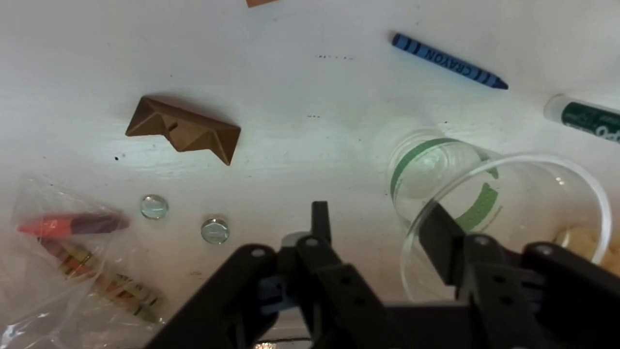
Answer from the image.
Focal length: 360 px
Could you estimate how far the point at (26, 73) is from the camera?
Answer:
212 mm
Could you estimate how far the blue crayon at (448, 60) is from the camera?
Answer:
221 mm
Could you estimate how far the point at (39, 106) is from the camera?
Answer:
220 mm
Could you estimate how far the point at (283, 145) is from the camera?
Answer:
240 mm
